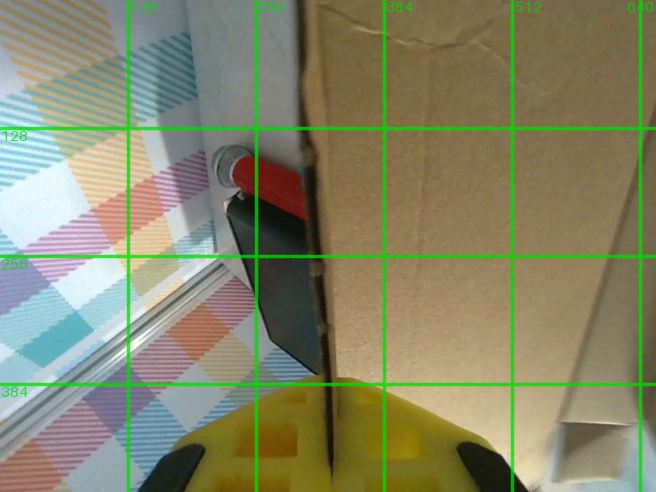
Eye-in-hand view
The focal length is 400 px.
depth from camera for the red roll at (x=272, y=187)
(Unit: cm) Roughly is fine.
42
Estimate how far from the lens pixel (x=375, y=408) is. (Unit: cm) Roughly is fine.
7
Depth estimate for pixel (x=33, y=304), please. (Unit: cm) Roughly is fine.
52
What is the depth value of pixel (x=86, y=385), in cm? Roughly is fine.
70
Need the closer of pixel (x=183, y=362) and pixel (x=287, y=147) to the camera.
pixel (x=287, y=147)
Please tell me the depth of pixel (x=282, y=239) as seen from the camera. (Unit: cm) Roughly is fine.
42
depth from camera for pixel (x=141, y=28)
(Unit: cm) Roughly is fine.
39
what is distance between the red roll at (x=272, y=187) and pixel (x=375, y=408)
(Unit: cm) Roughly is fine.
37
